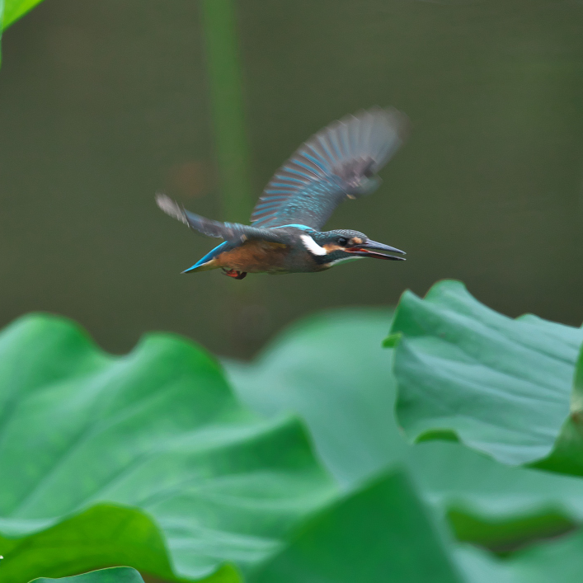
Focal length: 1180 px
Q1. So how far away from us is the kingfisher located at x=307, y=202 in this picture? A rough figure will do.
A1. 83 centimeters

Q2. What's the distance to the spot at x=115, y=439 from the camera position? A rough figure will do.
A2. 124 centimeters

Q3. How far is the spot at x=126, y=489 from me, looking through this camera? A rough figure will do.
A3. 118 centimeters

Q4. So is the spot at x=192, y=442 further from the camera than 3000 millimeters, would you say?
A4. no

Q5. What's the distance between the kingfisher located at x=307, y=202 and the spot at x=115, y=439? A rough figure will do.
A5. 51 centimeters

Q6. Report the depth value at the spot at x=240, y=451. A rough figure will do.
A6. 121 centimeters

